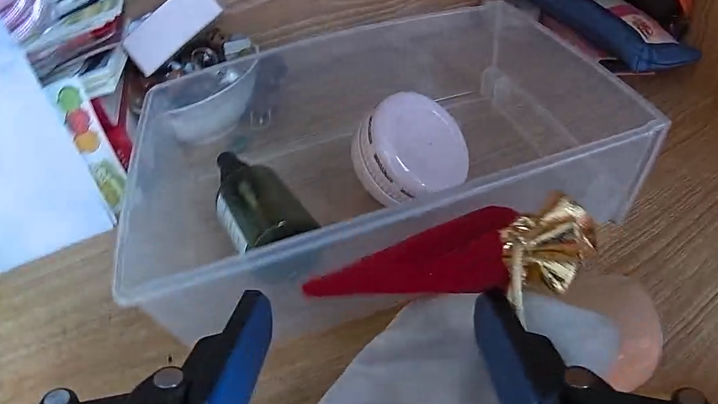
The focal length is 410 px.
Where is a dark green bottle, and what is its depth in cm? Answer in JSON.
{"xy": [259, 207], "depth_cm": 19.3}
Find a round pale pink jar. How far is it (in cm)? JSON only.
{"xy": [411, 150], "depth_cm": 19.2}
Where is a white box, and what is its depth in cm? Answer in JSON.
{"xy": [172, 24], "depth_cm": 23.7}
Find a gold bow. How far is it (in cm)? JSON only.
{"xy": [551, 247], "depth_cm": 11.4}
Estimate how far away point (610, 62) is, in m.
0.315
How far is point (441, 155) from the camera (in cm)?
19.6
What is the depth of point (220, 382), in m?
0.072
